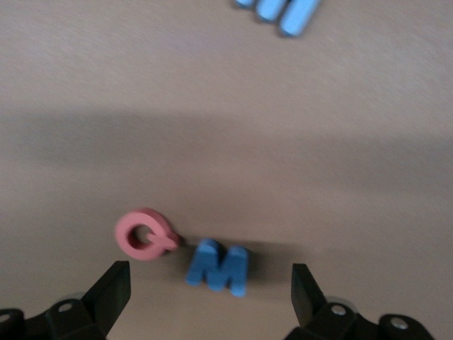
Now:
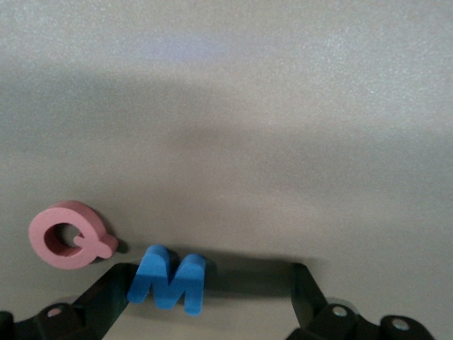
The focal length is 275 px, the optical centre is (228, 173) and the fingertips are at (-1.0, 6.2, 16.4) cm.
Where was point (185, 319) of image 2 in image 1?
[233, 299]
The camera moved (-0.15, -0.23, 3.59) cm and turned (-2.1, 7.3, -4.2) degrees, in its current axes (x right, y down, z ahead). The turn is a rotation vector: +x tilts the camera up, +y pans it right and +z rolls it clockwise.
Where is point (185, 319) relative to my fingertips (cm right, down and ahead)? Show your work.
Match in image 1: (233, 299)
Lens distortion: small
Without the rotation = (233, 299) rotated by (2.1, -7.3, 4.2) degrees = (189, 287)
Disparity in y = 287 - 319 = -32 px
Pixels from centre = 287 - 173 = 114 px
Depth = (focal length * move down - pixels from centre * move ahead) / disparity = (275 * (-0.23) - 114 * 3.59) / (-32) = (-63.25 - 409.26) / (-32) = -472.51 / (-32) = 14.8 cm
Right of the camera = (x - centre x) * depth / focal length = (185 - 228) * 14.8 / 275 = -2.3 cm
Down from the camera = (y - centre y) * depth / focal length = (319 - 173) * 14.8 / 275 = 7.9 cm
Offset = (right, down, depth) - fingertips = (-2.3, 7.9, 14.8) - (-1.0, 6.2, 16.4) = (-1.3, 1.7, -1.6) cm
Between the fingers? maybe
